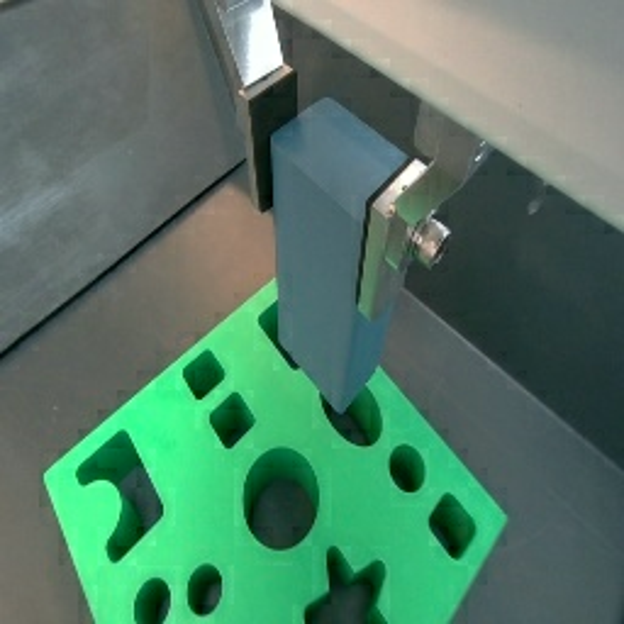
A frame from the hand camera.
How far do you reckon point 332,96 is from point 308,318 in centimeters? A rough figure will do. Use a full sentence.
Answer: The distance of point 332,96 from point 308,318 is about 28 centimeters.
How far do you reckon point 244,191 is from point 223,154 in centimeters? A rough figure will do. Use a full sentence.
Answer: The distance of point 244,191 from point 223,154 is about 5 centimeters.
How far do you reckon point 67,176 is from point 237,337 in centimeters? A rough figure will do. Use a full sentence.
Answer: The distance of point 67,176 from point 237,337 is about 24 centimeters.
What is the depth value of point 125,564 in centimeters? A rough figure will do. Use a full sentence.
Answer: Judging by eye, point 125,564 is 24 centimeters from the camera.
Could you estimate how far point 244,191 is from the camera in centimeters? A rough figure will do. Use a full sentence.
Answer: Point 244,191 appears at a camera distance of 47 centimeters.
between point 237,337 and point 332,96 which is further from camera
Use a full sentence.
Answer: For point 237,337 versus point 332,96, the deeper object is point 332,96.
When you look at this picture and think about how far things are from the camera, which would you say is nearer, point 67,176 or point 308,318? Use a full sentence.
Answer: For point 67,176 versus point 308,318, closer to the camera is point 308,318.
